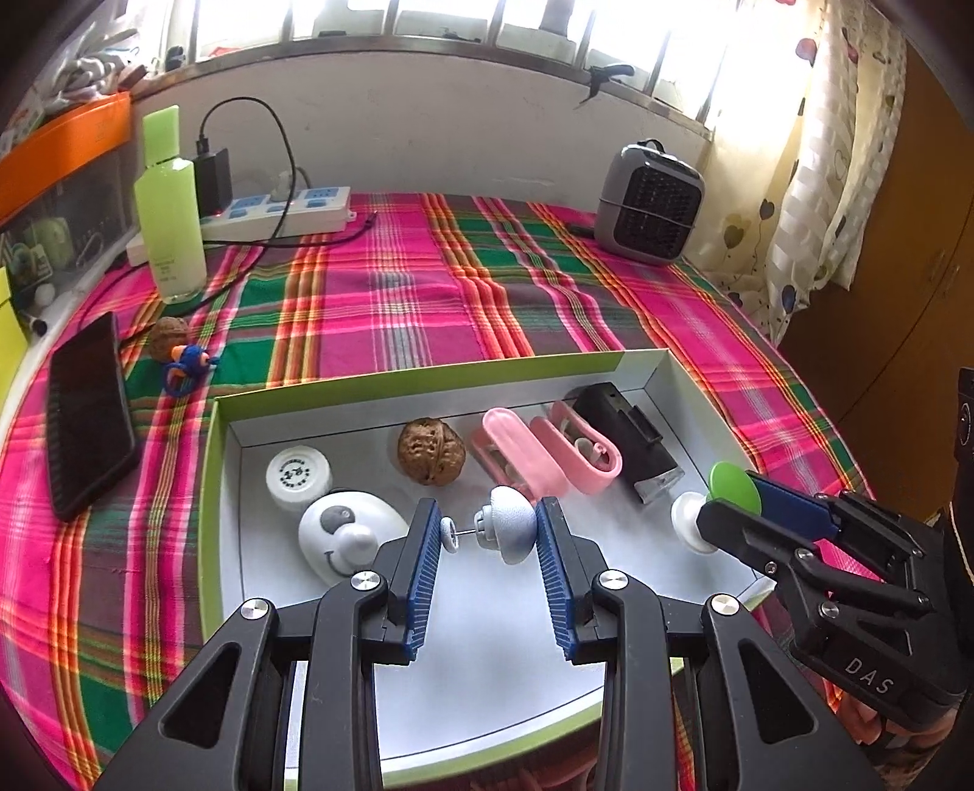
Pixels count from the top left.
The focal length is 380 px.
<question>To shift a digital zoom from framing the grey-white mushroom-shaped pin to framing the white round cap at pixel <297, 477>, which horizontal direction must the view pan in the image, left or right?</question>
<answer>left</answer>
<question>Rotate the picture so its right edge becomes the top. Is the white round cap at pixel <297, 477> now below or above the grey-white mushroom-shaped pin?</question>
<answer>below</answer>
